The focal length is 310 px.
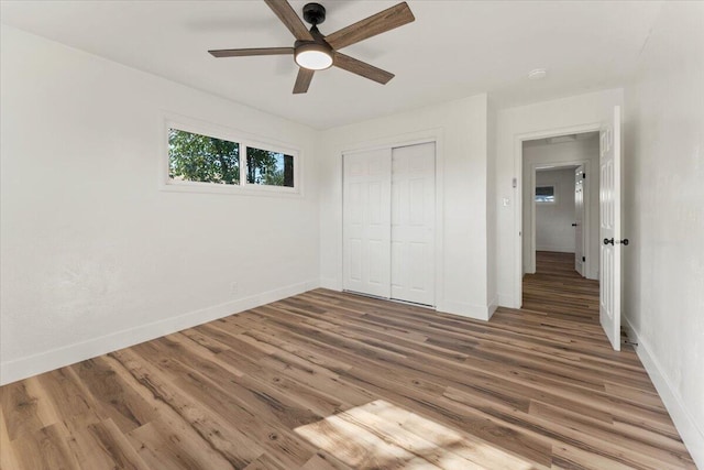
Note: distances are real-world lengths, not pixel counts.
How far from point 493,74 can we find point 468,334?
98.2 inches

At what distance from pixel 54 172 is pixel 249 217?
5.84ft

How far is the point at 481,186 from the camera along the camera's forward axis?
3387mm

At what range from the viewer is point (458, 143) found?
3525mm

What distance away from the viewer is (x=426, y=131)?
375 centimetres

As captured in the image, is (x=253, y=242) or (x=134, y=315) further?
(x=253, y=242)

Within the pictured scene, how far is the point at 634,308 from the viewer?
279 centimetres

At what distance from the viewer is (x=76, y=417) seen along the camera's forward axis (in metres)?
1.80

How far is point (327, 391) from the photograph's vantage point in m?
2.06

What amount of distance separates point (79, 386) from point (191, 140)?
239cm

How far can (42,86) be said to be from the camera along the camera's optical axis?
2.32 m

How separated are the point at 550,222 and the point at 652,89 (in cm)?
788

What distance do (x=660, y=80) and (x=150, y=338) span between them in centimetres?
458

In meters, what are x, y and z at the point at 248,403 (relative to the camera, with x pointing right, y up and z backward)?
(-0.66, -1.06, -1.93)

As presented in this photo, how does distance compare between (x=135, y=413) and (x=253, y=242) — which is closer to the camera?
(x=135, y=413)

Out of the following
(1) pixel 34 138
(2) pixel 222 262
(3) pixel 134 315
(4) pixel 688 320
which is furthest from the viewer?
(2) pixel 222 262

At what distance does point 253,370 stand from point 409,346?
4.39ft

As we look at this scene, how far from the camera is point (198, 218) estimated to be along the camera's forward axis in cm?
329

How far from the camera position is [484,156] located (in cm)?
336

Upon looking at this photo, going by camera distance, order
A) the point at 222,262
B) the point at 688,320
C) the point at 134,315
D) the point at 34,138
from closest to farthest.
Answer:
the point at 688,320 → the point at 34,138 → the point at 134,315 → the point at 222,262

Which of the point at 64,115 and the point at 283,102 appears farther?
the point at 283,102

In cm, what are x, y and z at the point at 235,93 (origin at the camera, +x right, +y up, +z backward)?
(-126, 154, -332)

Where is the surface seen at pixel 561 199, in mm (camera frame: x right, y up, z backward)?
(6158, 1034, -8977)
